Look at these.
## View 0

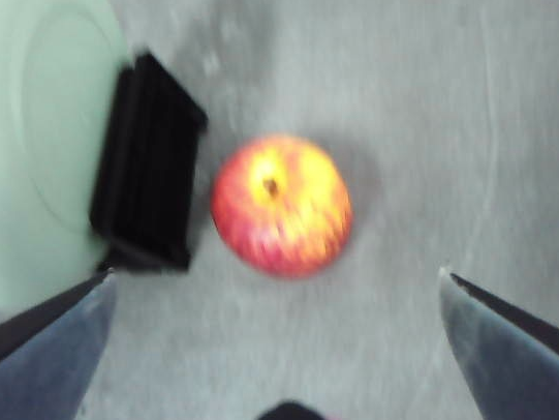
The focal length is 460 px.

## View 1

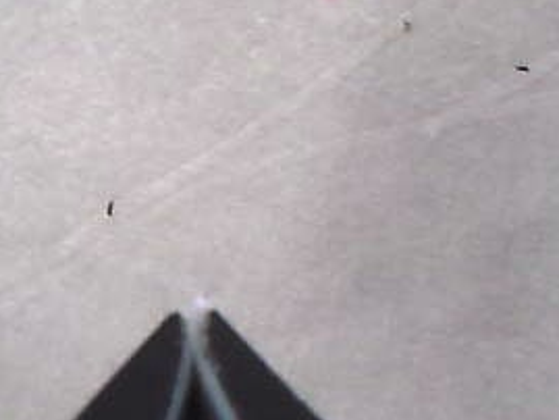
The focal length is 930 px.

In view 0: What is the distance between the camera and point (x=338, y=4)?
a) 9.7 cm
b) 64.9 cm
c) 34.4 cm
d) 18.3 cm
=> c
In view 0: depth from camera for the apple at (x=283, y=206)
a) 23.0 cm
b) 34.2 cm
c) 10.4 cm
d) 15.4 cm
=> a
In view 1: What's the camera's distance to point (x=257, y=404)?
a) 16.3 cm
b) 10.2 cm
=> b
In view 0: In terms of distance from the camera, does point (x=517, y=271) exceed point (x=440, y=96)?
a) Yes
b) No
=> b
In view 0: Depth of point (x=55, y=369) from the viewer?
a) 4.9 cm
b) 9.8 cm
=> b
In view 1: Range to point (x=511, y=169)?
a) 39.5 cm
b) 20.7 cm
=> a
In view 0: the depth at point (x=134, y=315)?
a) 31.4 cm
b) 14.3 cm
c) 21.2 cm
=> a
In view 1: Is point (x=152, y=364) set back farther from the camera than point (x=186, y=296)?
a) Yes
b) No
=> b
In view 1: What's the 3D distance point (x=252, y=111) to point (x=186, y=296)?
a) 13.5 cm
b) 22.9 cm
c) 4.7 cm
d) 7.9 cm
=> d
